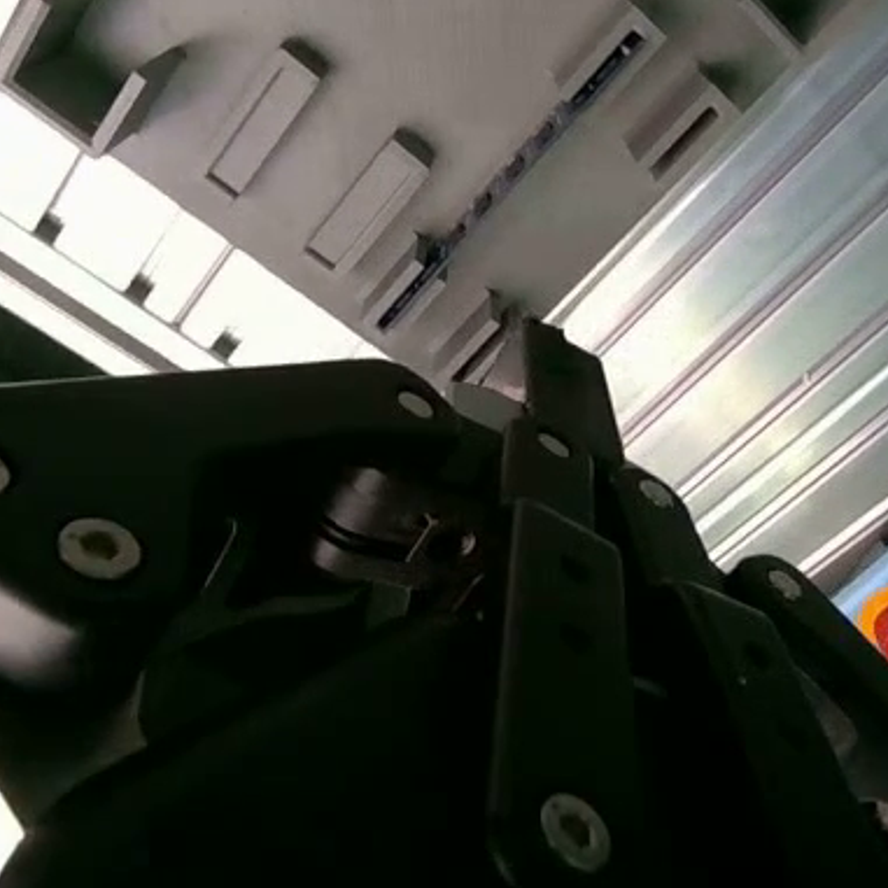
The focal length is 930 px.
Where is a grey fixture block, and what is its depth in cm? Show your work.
Pixel: (285, 85)
Opposite edges: (215, 185), (308, 51)
Span in pixels = √((308 - 215)² + (185 - 51)²) = 163 px
True span ≈ 5.8 cm
Depth = focal length × true span / span in pixels = 930 × 5.8 / 163 = 33.1 cm
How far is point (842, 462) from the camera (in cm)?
41.2
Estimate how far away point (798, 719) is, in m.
0.088
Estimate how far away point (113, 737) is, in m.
0.075
